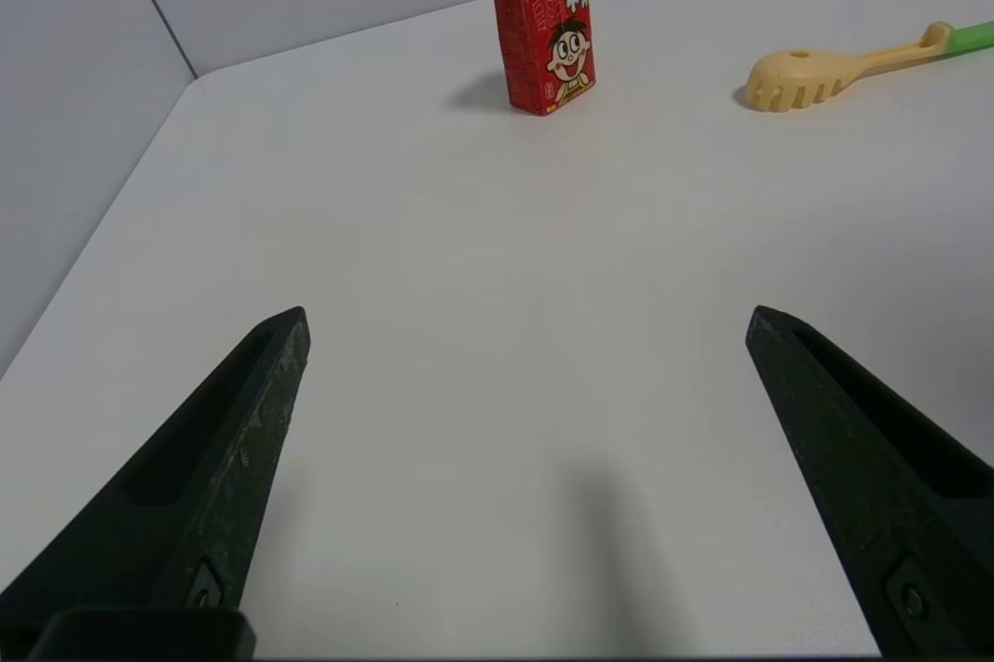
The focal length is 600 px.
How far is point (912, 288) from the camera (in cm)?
21.6
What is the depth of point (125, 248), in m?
0.367
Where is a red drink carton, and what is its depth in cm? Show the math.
Position in the image: (547, 68)
Edge pixels: (503, 59), (590, 51)
Span in the image = sqrt((590 - 503)**2 + (59 - 51)**2) = 87 px
Real span ~ 5.1 cm
Depth = focal length * real span / span in the image = 600 * 5.1 / 87 = 35.2 cm
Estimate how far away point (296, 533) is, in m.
0.206
